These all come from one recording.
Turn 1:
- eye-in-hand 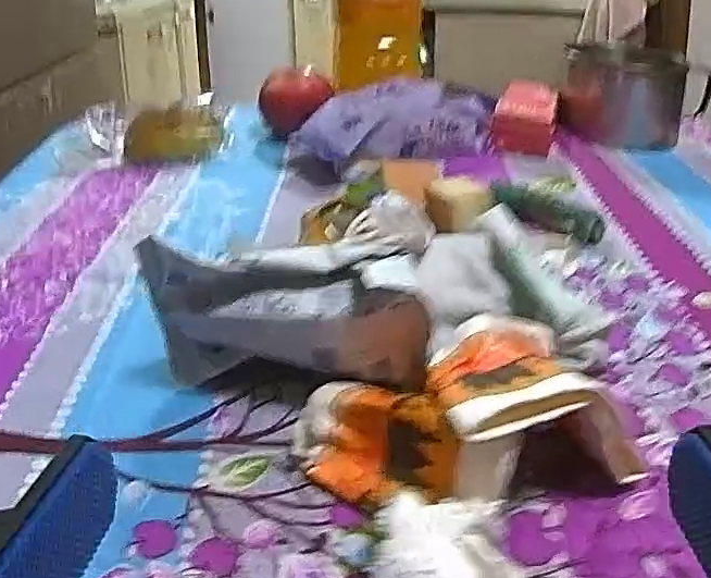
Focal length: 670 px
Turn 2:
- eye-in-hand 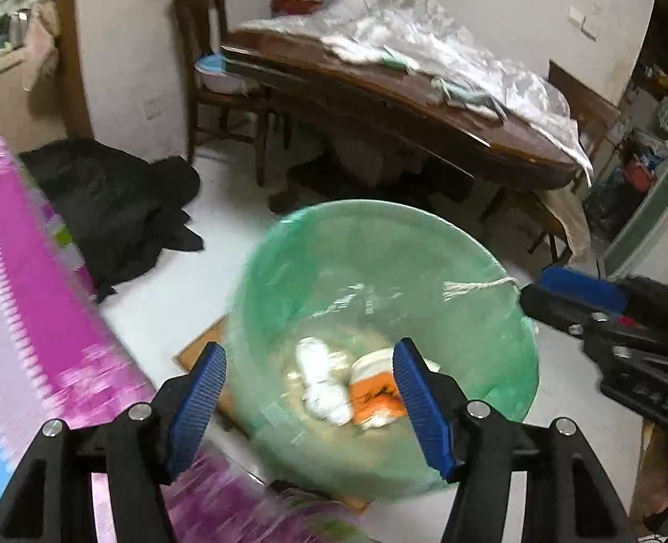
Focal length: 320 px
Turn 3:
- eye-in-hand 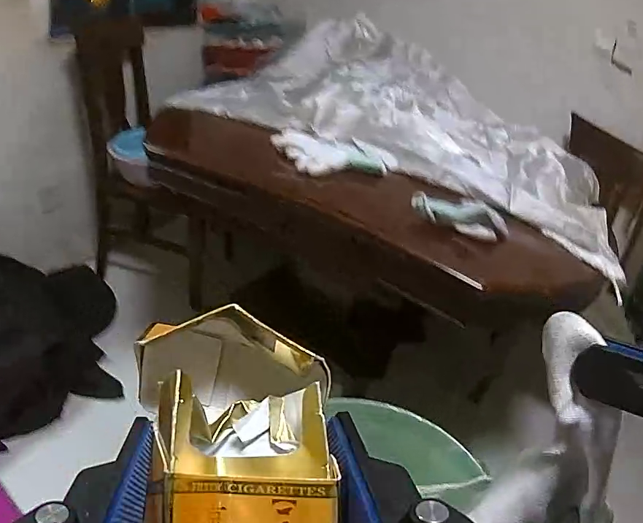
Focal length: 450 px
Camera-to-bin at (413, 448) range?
The bin at (413, 448) is at a depth of 37 centimeters.
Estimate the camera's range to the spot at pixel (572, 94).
The depth at the spot at pixel (572, 94) is 136 centimeters.
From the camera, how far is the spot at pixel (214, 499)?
From the lens, the spot at pixel (214, 499) is about 9 centimeters away.
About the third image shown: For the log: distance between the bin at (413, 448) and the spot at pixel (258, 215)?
Measured point to point, the bin at (413, 448) and the spot at pixel (258, 215) are 44 centimeters apart.
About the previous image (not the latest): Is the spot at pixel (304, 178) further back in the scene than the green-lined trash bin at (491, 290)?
yes
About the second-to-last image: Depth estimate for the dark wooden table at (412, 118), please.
The dark wooden table at (412, 118) appears at a camera distance of 49 centimeters.
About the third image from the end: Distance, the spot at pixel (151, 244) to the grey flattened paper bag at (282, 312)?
The direct distance between the spot at pixel (151, 244) and the grey flattened paper bag at (282, 312) works out to 6 centimeters.
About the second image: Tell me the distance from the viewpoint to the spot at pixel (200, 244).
From the lens, the spot at pixel (200, 244) is about 115 centimeters away.
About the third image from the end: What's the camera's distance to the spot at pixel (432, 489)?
The range from the camera to the spot at pixel (432, 489) is 24 centimeters.
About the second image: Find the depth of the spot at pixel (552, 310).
The photo places the spot at pixel (552, 310) at a depth of 14 centimeters.
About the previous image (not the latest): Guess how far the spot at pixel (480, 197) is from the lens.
As far as I can tell, the spot at pixel (480, 197) is 169 centimeters from the camera.
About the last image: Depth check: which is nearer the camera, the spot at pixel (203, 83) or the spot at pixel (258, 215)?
Of the spot at pixel (203, 83) and the spot at pixel (258, 215), the one in front from the camera's view is the spot at pixel (258, 215).
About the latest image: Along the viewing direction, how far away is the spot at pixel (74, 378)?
The range from the camera to the spot at pixel (74, 378) is 110 centimeters.
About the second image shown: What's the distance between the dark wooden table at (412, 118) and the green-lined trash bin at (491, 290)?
The estimated distance from the green-lined trash bin at (491, 290) to the dark wooden table at (412, 118) is 34 centimeters.
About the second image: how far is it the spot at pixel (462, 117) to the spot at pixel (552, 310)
The distance of the spot at pixel (462, 117) from the spot at pixel (552, 310) is about 48 centimeters.
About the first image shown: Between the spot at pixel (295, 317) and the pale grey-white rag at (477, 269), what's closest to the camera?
For the spot at pixel (295, 317) versus the pale grey-white rag at (477, 269), closer to the camera is the spot at pixel (295, 317).
